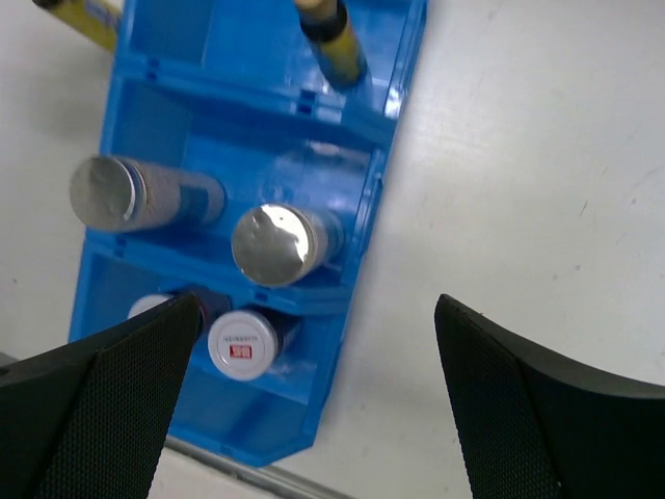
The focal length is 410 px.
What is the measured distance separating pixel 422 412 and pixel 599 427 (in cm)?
40.1

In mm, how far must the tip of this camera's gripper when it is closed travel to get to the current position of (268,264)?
140

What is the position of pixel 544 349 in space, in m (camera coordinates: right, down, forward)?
(0.048, 0.021, 0.092)

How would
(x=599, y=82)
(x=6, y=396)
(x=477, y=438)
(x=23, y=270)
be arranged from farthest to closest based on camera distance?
(x=23, y=270)
(x=599, y=82)
(x=477, y=438)
(x=6, y=396)

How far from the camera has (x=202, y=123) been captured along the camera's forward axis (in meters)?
0.440

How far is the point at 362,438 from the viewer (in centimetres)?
44.4

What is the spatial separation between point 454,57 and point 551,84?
0.304 ft

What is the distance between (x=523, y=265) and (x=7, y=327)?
625 mm

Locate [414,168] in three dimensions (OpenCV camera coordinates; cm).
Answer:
(8.1, -8.6, 40.6)

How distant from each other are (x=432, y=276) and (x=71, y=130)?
17.61 inches

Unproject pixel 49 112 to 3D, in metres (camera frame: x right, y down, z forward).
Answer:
(-0.337, -0.170, 0.478)

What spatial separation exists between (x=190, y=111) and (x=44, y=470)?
420 millimetres

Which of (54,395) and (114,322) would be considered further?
(114,322)

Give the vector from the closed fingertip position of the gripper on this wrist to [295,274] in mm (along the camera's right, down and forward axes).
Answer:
(-19, -3, 133)

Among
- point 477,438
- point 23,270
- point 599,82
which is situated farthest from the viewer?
point 23,270

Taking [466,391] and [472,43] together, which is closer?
[466,391]

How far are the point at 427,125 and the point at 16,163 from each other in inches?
19.34

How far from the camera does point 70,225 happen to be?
0.488 metres

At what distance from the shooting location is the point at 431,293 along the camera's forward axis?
414 mm

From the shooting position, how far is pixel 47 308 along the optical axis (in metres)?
0.506

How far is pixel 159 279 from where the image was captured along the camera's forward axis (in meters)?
0.463

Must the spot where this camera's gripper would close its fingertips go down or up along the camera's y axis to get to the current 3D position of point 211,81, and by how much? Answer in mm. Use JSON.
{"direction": "up", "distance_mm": 155}

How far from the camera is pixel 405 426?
43.3 centimetres

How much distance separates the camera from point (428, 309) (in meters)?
0.416

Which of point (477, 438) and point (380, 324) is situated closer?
point (477, 438)

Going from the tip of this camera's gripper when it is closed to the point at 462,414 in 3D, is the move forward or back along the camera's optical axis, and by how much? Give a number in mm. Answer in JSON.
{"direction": "back", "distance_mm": 32}

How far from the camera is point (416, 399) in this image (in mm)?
428
